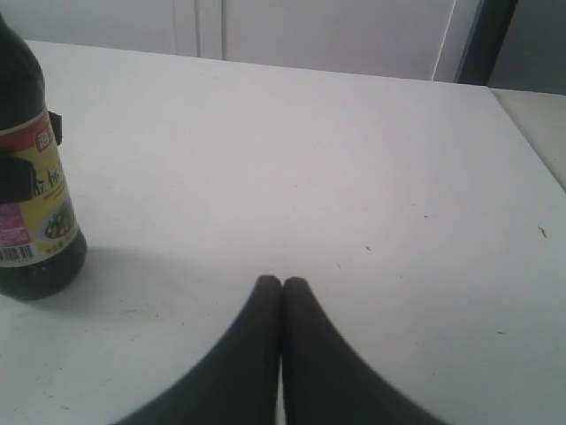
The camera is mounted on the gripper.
Where along the depth axis is the spot at pixel (227, 289), counting from the camera?
a) 19 centimetres
b) 33 centimetres
c) 56 centimetres
d) 11 centimetres

b)

At what distance from the camera does the spot at pixel (170, 293) appear?
a) 49 centimetres
b) 111 centimetres
c) 74 centimetres
d) 32 centimetres

d)

How far do you reckon the spot at pixel (227, 289) is from the spot at pixel (291, 53)?
a) 34 centimetres
b) 16 centimetres
c) 74 centimetres

c)

closer to camera: the spot at pixel (205, 291) or the spot at pixel (17, 227)?
a) the spot at pixel (17, 227)
b) the spot at pixel (205, 291)

a)

Roughly how far is the spot at pixel (487, 72) from the spot at pixel (217, 310) in the actual scene?
a) 88 centimetres
b) 141 centimetres
c) 366 centimetres
d) 227 centimetres

a)

